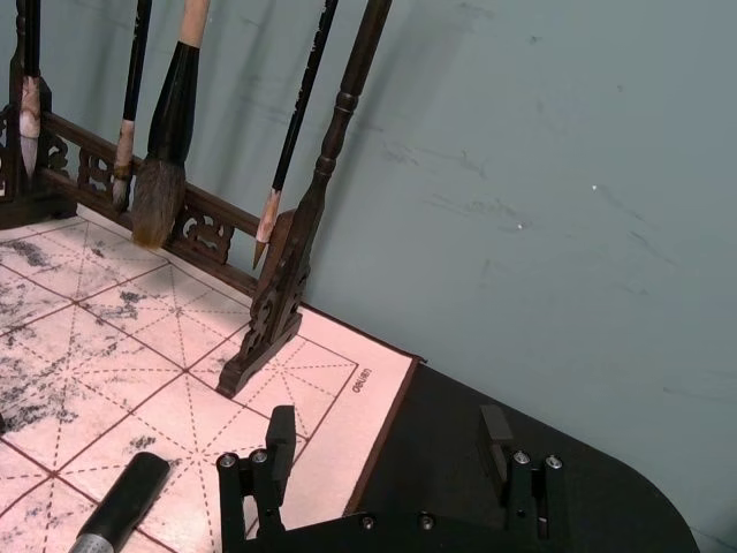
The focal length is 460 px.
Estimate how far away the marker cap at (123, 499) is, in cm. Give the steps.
True span ≈ 2.0 cm
Edge pixels: (109, 489), (144, 514)
Apparent span = √((144 - 109)² + (514 - 489)²) = 43 px
Depth = focal length · true span / apparent span = 460 · 2.0 / 43 = 21.4 cm
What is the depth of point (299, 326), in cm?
39.3
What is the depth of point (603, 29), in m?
0.31
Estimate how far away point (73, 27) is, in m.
0.43
